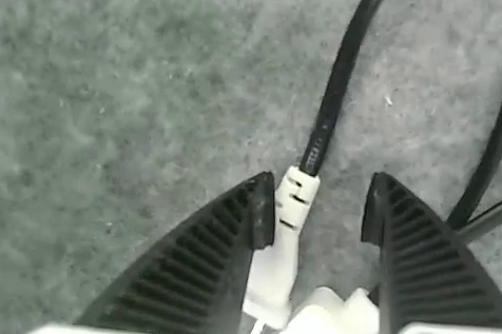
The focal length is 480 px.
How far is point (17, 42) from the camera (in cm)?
13.2
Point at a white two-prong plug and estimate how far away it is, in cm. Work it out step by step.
Pixel: (282, 256)
Edge pixels: (262, 322), (298, 168)
Apparent size = √((298 − 262)² + (322 − 168)²) = 158 px
True size ≈ 4.7 cm
Depth = focal length × true size ÷ apparent size = 480 × 4.7 ÷ 158 = 14.3 cm
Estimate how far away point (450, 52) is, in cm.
13.2
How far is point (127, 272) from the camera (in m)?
0.091
